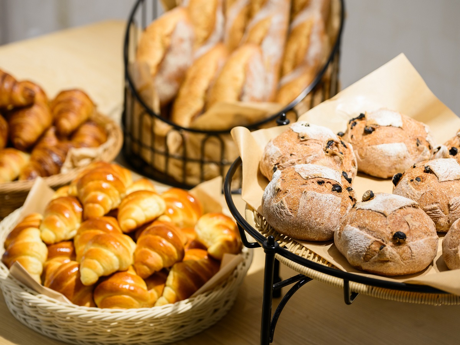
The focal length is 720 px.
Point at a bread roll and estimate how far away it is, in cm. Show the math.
Pixel: (167, 51)
Endpoints: (161, 105), (173, 9)
Apparent size = sqrt((173 - 161)^2 + (105 - 9)^2) = 97 px
Physical size ≈ 15.4 cm
Depth = focal length * physical size / apparent size = 720 * 15.4 / 97 = 114.3 cm
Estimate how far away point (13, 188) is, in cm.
99.0
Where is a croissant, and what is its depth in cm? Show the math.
Pixel: (30, 121)
Endpoints: (17, 148), (43, 91)
Apparent size = sqrt((43 - 17)^2 + (148 - 91)^2) = 63 px
Physical size ≈ 9.6 cm
Depth = focal length * physical size / apparent size = 720 * 9.6 / 63 = 109.7 cm
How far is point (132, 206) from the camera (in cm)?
87.2
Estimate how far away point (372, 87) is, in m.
0.877
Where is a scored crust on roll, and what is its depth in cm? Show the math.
Pixel: (387, 235)
Endpoints: (337, 228), (437, 243)
Apparent size = sqrt((437 - 337)^2 + (243 - 228)^2) = 101 px
Physical size ≈ 9.5 cm
Depth = focal length * physical size / apparent size = 720 * 9.5 / 101 = 67.7 cm
